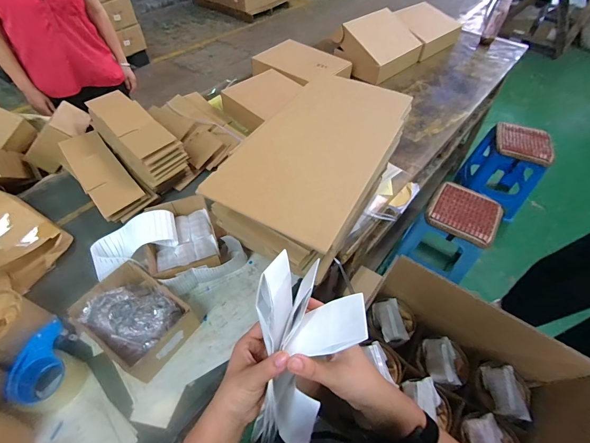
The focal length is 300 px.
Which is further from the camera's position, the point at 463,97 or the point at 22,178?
the point at 463,97

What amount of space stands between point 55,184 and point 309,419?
0.979m

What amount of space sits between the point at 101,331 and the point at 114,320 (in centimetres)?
3.2

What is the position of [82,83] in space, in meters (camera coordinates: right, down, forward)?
(-0.905, -0.585, 1.276)

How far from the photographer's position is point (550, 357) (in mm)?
619

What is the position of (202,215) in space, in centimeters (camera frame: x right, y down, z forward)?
(-24.3, -1.6, 78.9)

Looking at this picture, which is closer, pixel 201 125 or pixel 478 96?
pixel 201 125

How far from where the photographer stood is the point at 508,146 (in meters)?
1.595

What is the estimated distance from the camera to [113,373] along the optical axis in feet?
1.985

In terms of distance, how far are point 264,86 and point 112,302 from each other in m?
0.905

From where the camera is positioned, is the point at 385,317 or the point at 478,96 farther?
the point at 478,96

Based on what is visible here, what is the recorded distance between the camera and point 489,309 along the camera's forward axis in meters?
0.646

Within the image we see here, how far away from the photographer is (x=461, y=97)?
4.119ft

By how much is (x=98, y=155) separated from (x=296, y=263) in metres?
0.691

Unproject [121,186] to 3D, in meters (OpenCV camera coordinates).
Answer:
(-0.471, -0.096, 0.816)

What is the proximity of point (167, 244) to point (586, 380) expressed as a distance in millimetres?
909

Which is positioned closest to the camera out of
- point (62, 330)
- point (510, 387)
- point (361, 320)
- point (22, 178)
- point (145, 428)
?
point (361, 320)

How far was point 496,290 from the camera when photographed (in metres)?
1.470

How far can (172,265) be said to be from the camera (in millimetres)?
708

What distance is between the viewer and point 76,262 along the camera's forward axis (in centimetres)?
76.2

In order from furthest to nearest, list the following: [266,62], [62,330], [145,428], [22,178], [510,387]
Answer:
[266,62]
[22,178]
[510,387]
[62,330]
[145,428]

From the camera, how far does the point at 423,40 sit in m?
1.411

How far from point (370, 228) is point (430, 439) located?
556mm
